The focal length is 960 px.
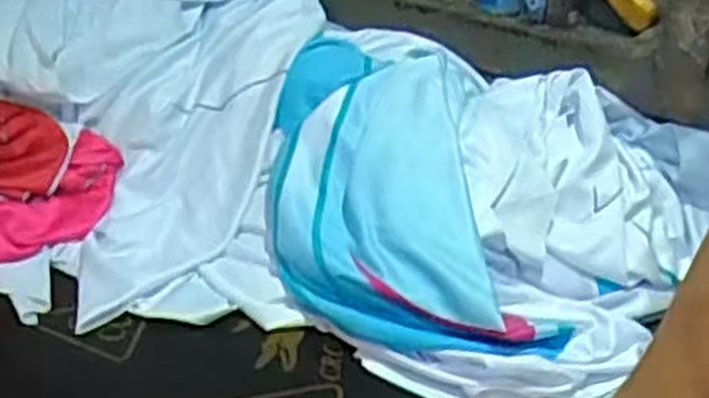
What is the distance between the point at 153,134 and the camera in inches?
32.61

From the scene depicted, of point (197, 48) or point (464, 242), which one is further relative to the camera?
point (197, 48)

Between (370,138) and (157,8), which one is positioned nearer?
(370,138)

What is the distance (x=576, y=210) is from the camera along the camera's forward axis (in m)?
0.755

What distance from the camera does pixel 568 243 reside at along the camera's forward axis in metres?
0.744

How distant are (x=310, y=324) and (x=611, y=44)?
1.196 ft

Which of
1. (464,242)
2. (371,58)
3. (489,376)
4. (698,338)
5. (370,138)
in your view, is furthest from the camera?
(371,58)

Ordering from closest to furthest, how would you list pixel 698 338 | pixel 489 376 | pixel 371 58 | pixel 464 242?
1. pixel 698 338
2. pixel 489 376
3. pixel 464 242
4. pixel 371 58

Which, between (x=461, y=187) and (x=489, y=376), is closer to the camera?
(x=489, y=376)

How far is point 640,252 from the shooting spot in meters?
0.756

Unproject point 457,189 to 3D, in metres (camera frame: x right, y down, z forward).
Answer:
(0.078, -0.007, 0.721)

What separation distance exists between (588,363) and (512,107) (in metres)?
0.245

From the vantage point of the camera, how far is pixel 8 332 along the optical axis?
659 millimetres

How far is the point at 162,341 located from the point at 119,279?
63mm

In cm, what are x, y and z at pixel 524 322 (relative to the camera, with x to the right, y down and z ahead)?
(11.8, 8.6, 66.5)

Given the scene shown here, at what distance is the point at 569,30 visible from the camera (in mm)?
862

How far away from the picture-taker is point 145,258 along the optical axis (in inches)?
29.14

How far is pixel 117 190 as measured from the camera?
2.630ft

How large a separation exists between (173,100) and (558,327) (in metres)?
0.384

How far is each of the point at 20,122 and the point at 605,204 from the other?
472 millimetres

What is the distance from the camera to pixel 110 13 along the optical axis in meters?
0.868

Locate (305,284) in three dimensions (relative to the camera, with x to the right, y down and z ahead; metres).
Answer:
(-0.036, 0.063, 0.709)

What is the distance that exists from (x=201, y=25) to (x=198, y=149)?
0.133 m
